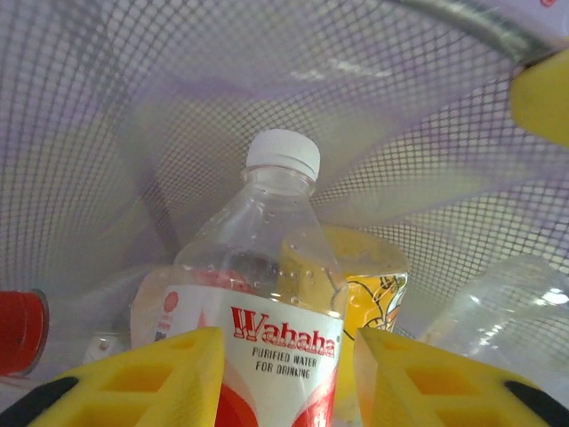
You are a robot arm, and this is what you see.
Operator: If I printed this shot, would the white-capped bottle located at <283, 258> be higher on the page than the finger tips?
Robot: Yes
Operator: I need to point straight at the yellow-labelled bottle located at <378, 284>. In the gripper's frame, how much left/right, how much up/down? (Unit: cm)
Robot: Right by 4.1 centimeters, then down by 3.5 centimeters
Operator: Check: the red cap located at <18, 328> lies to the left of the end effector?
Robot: Yes
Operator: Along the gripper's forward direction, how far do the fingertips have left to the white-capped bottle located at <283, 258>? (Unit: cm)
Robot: About 3.1 centimeters
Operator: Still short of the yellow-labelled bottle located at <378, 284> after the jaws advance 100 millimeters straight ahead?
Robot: No
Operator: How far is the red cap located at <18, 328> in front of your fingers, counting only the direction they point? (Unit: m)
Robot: About 0.016 meters
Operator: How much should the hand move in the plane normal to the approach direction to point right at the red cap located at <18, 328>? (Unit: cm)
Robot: Left by 9.6 centimeters, then down by 2.3 centimeters
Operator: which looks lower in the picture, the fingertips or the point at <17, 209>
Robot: The fingertips
